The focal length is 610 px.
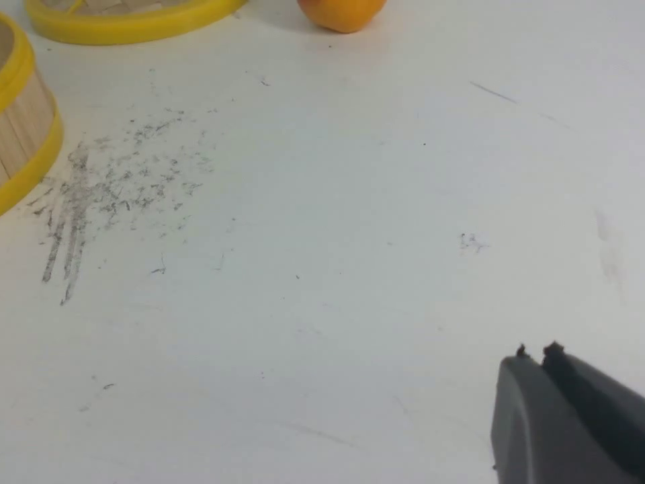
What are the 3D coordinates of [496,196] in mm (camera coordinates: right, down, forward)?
(97, -25, 346)

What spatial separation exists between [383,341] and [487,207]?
11.0 centimetres

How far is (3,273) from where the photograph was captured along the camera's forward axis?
0.322 metres

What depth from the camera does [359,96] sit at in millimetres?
436

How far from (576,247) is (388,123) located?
15.1cm

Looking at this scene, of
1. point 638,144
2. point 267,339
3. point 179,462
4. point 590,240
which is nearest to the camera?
point 179,462

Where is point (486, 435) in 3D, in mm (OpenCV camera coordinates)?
(64, 75, 240)

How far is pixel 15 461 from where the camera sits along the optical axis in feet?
0.789

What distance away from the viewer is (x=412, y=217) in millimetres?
337

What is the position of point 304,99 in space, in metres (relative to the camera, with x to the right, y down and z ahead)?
(-0.013, -0.102, 0.438)

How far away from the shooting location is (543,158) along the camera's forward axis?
369 mm

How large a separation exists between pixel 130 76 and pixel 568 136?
0.324 meters

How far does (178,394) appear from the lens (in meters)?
0.260

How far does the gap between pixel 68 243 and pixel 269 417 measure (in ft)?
0.541

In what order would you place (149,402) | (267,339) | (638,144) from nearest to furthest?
(149,402) < (267,339) < (638,144)

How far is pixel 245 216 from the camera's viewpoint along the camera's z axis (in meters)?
0.346

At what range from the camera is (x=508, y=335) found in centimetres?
27.5

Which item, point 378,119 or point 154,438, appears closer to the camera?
point 154,438

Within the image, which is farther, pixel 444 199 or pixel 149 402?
pixel 444 199

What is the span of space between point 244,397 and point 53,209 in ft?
0.606

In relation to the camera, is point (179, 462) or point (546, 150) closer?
point (179, 462)

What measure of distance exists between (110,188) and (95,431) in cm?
17.1

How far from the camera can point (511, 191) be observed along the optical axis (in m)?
0.349
